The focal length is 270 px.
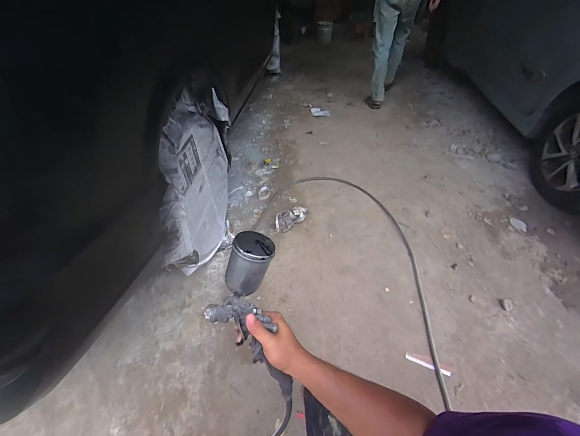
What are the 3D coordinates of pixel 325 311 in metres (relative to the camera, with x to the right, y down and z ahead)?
(0.135, 0.356, 1.028)

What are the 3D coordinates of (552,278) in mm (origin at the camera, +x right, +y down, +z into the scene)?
(1081, 250, 1106)

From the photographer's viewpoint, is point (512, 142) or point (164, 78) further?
point (512, 142)

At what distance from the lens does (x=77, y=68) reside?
1.618 ft

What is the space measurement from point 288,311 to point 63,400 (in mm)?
762

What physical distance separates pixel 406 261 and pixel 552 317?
0.532 metres

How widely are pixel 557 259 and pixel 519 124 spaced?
42.96 inches

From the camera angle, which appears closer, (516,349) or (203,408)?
(203,408)

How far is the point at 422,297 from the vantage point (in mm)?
1045

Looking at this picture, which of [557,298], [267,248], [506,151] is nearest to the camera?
[267,248]

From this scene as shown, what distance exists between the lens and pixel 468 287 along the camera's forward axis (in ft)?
3.568

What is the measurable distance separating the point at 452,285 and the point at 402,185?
2.379 ft

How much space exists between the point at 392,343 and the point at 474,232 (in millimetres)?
765

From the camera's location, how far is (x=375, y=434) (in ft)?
1.384

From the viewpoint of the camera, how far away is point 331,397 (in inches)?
17.79

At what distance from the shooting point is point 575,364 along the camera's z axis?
2.921ft

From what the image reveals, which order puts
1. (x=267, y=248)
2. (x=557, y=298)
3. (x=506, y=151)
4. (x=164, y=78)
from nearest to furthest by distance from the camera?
(x=267, y=248)
(x=164, y=78)
(x=557, y=298)
(x=506, y=151)

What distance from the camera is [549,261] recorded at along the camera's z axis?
1.160m

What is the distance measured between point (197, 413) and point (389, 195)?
1.365 metres

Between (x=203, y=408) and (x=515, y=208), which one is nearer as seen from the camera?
(x=203, y=408)

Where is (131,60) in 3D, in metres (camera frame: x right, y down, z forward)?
(-0.370, -0.367, 0.629)

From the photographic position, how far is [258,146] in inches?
79.79

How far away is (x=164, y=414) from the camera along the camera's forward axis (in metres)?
0.813
